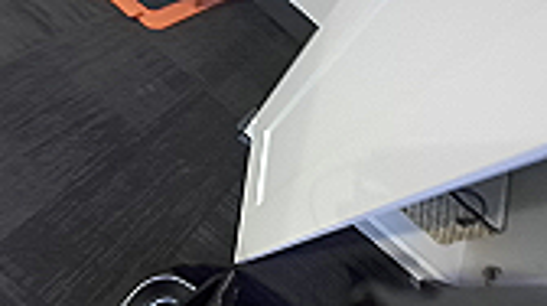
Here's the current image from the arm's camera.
Measured in 3D, the distance from pixel (317, 50) to pixel (350, 177) is 31 centimetres.
From the lens, pixel (252, 43) is about 105 centimetres away.
From where the picture was taken, pixel (128, 222) is about 66 centimetres away.
Of pixel (99, 109) and pixel (317, 50), the one in front from the camera's view is pixel (317, 50).
